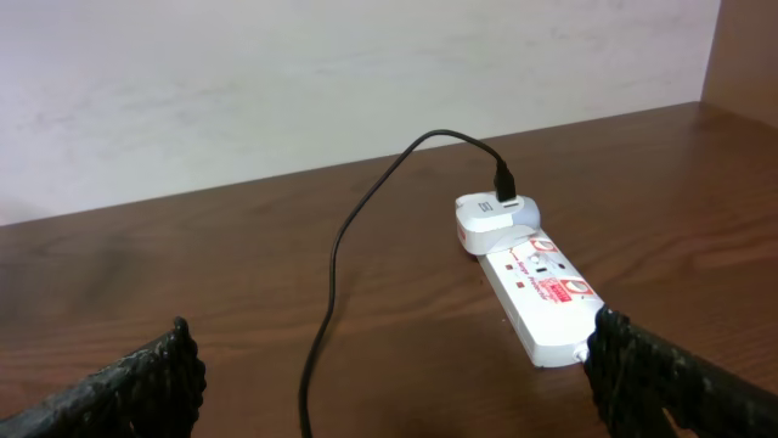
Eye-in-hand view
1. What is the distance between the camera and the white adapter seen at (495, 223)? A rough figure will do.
Estimated at 33 cm.
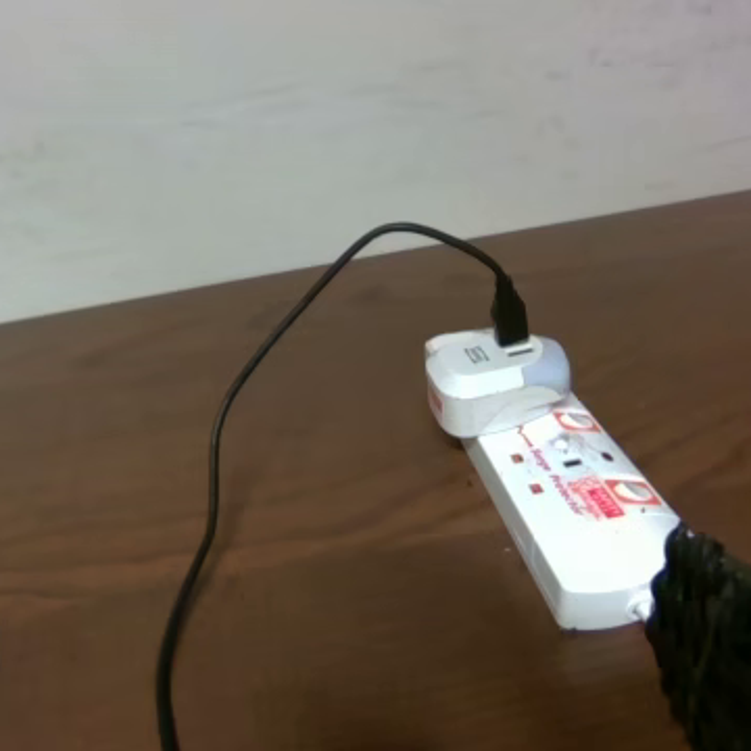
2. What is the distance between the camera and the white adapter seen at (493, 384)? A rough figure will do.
Estimated at 33 cm.
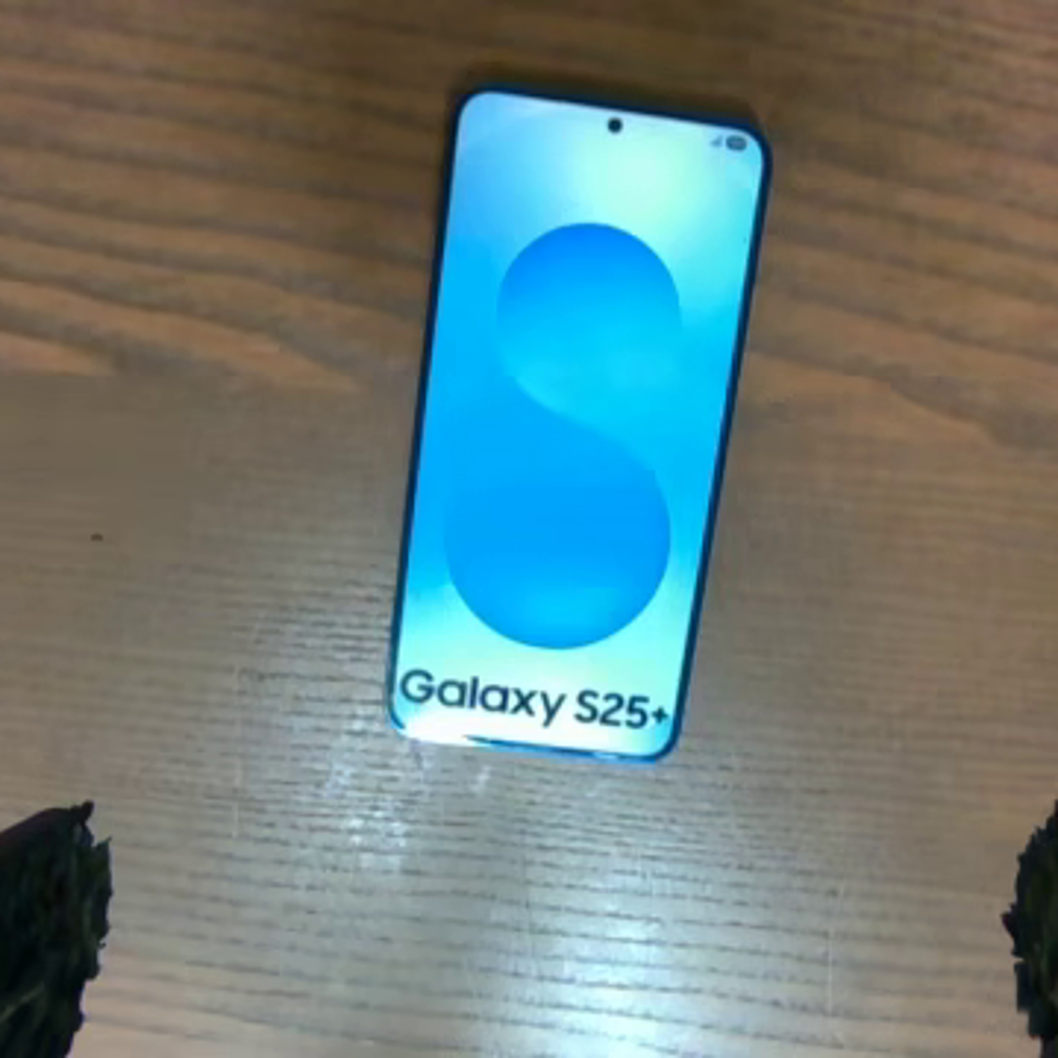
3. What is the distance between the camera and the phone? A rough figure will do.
Estimated at 22 cm.
